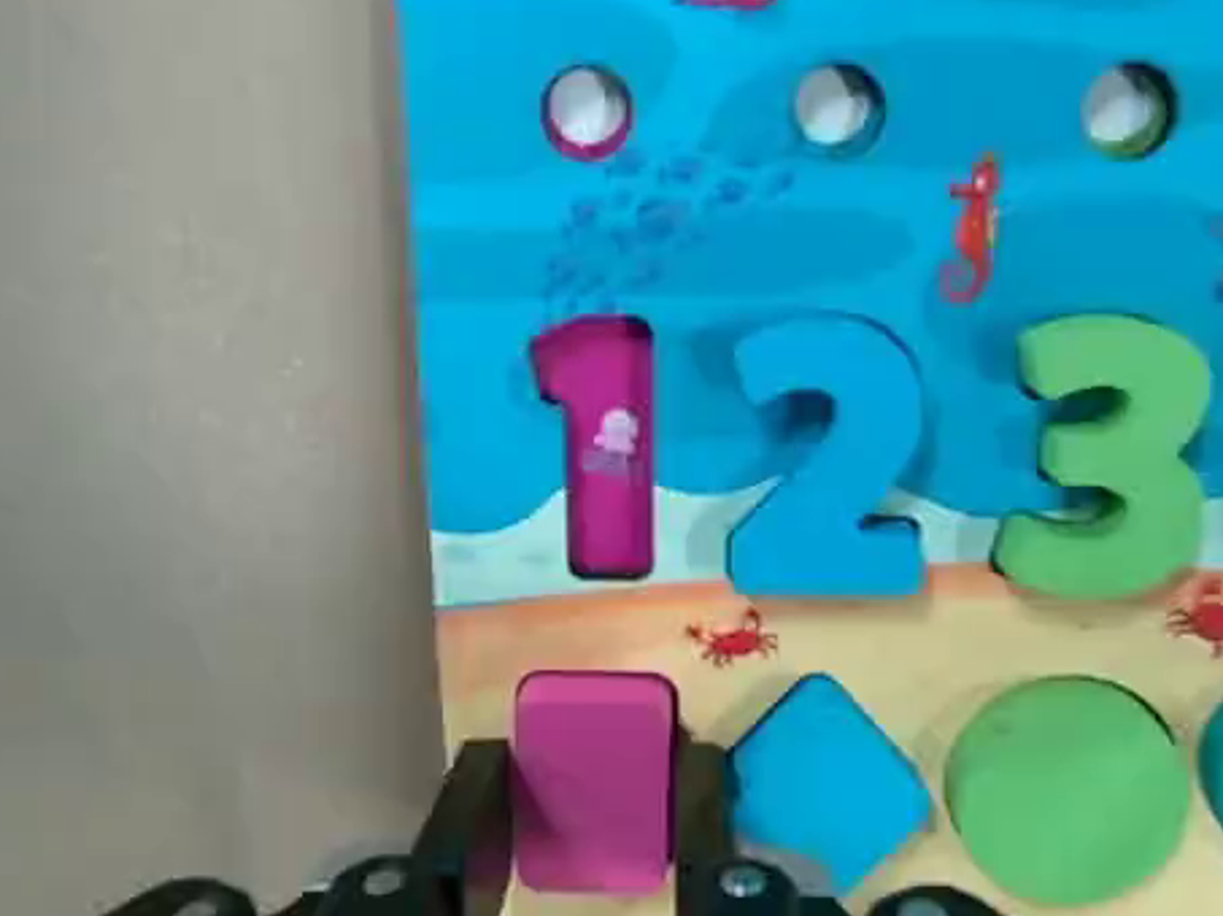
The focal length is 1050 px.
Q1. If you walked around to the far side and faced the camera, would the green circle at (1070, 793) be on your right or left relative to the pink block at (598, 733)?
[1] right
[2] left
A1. 2

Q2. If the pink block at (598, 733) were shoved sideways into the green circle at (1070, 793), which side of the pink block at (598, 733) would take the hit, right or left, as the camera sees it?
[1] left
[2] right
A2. 2

